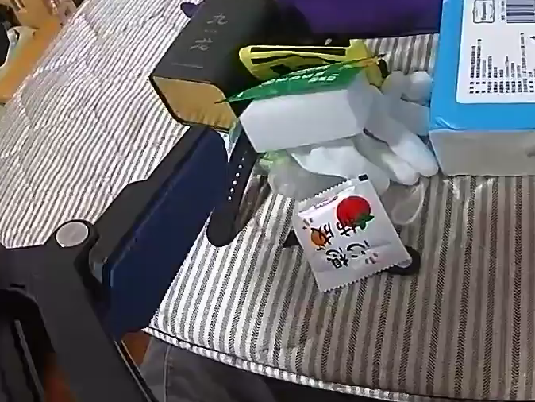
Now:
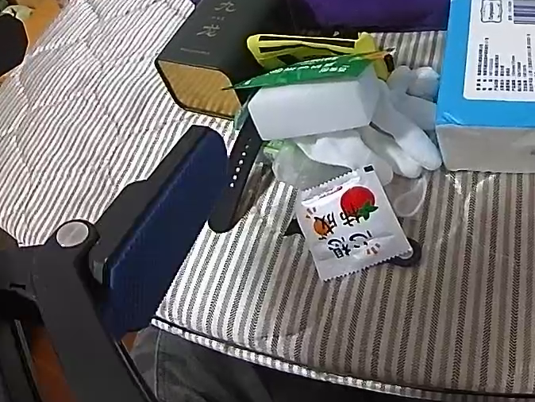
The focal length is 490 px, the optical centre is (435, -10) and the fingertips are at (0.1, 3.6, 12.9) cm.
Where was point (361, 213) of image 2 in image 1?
[357, 222]
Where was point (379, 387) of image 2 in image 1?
[386, 395]
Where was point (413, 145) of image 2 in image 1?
[409, 152]
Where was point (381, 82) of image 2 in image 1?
[374, 88]
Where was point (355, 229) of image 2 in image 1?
[352, 239]
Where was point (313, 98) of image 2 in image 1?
[305, 108]
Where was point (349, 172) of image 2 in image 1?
[344, 181]
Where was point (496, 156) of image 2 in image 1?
[494, 159]
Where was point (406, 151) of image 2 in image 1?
[402, 158]
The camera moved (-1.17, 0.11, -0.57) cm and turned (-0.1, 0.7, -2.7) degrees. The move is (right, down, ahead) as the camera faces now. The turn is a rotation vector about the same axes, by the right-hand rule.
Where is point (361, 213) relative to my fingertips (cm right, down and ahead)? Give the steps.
Same point in image 1: (357, 222)
Lens distortion: too large to triangulate
Estimated depth: about 28.5 cm
Right of the camera: about -4.7 cm
Down from the camera: about 14.1 cm
Offset = (right, down, depth) - fingertips = (-4.7, 14.1, 28.5) - (0.1, 3.6, 12.9) = (-4.8, 10.5, 15.6) cm
Is that point where the fingertips would close? no
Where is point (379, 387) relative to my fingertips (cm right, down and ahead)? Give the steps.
Same point in image 1: (386, 395)
Lens distortion: too large to triangulate
Estimated depth: about 21.9 cm
Right of the camera: about -3.4 cm
Down from the camera: about 23.6 cm
Offset = (right, down, depth) - fingertips = (-3.4, 23.6, 21.9) - (0.1, 3.6, 12.9) = (-3.5, 20.0, 9.0) cm
Is that point where the fingertips would close? no
